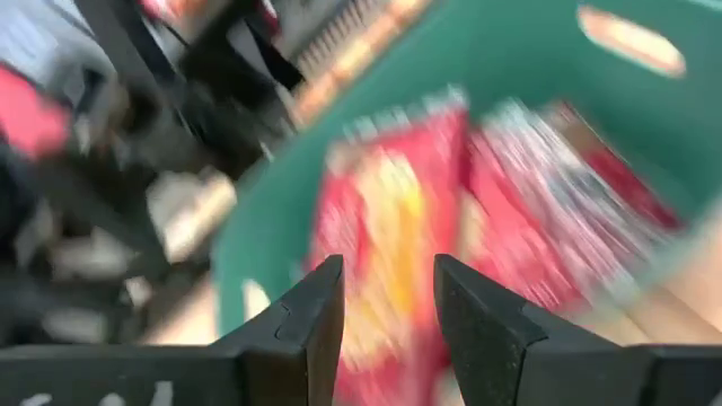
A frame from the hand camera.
Q: How far does the arm still need to advance before the fingertips are even with the red popcorn bag @ (387, 220) in millimeters?
A: 89mm
